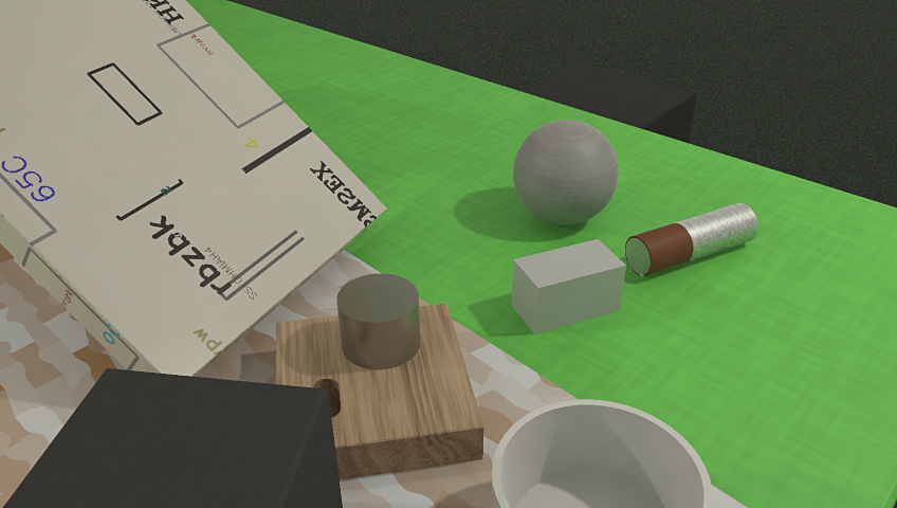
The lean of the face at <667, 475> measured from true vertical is 7°.
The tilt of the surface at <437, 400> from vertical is 90°.
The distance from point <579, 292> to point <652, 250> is 2 in.
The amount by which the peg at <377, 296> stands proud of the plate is 1 in.
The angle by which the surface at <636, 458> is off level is 82°.
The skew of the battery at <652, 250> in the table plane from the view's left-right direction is 27°.
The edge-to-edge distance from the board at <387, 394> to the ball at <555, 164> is 4 in.
